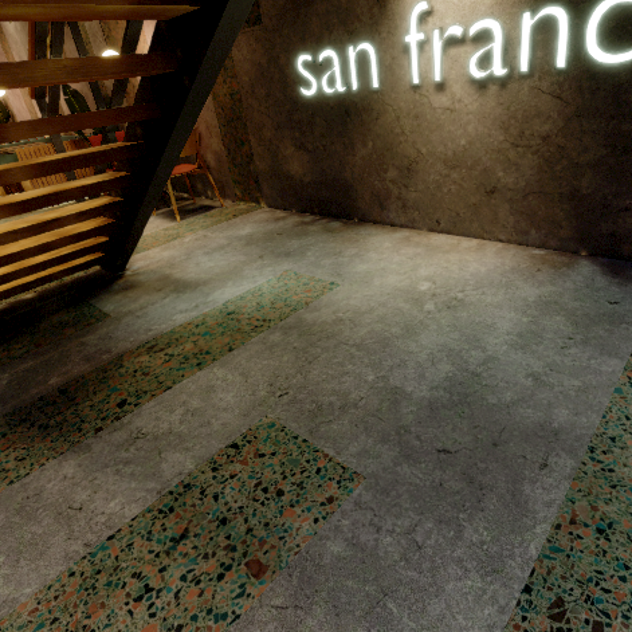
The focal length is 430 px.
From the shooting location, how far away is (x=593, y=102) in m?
2.06

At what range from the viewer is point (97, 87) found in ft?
7.57

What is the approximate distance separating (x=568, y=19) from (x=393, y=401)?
208 centimetres

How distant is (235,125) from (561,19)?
307cm

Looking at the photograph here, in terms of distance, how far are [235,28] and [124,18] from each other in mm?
365

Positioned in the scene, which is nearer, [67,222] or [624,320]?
[624,320]

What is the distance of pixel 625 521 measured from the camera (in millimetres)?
1124

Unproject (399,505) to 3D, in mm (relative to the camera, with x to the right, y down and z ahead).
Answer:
(249, 547, 1290)

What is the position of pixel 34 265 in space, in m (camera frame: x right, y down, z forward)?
(-1.75, -0.34, 2.81)

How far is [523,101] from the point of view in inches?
90.2

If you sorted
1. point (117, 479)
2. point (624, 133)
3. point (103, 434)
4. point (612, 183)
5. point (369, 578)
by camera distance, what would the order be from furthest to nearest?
1. point (612, 183)
2. point (624, 133)
3. point (103, 434)
4. point (117, 479)
5. point (369, 578)

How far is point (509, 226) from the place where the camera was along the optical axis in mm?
2702

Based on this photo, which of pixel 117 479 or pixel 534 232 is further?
pixel 534 232

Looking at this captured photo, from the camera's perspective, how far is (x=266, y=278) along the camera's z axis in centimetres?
288

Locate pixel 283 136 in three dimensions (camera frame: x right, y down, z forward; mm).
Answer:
(-284, -1648, 3817)

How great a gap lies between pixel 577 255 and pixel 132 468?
2539 millimetres

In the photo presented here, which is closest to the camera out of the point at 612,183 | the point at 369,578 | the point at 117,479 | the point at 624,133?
the point at 369,578

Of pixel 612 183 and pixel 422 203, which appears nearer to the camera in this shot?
pixel 612 183

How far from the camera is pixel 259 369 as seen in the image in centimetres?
199

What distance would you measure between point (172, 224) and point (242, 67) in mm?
1659

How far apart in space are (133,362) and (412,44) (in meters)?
2.50

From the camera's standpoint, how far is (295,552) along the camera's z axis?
1.23 meters

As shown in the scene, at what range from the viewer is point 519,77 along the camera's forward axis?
225 centimetres
